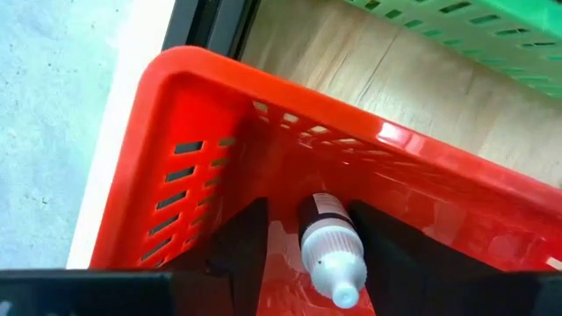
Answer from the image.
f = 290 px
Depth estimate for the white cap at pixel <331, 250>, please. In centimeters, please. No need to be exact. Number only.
7
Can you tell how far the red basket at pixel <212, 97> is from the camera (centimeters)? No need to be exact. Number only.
7
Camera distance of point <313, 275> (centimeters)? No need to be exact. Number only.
7
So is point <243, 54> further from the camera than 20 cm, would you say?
No.
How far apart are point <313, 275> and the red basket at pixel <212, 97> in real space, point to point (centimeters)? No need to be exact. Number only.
5
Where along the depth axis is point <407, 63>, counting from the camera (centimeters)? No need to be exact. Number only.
10
